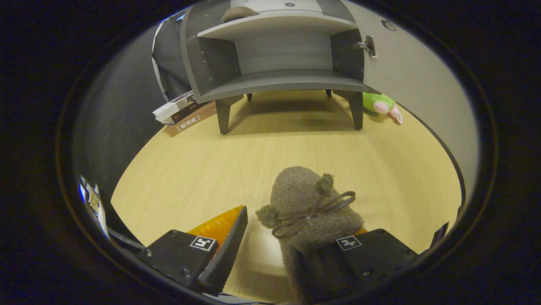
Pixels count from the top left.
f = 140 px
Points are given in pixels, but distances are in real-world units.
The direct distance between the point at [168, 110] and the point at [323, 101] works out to 56 centimetres.
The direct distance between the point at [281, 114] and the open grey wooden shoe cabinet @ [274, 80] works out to 14 centimetres.
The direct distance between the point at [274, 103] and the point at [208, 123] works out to 25 centimetres.
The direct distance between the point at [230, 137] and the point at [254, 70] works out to 34 centimetres.
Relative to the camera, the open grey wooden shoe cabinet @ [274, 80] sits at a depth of 26 centimetres.
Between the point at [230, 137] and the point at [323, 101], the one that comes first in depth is the point at [230, 137].
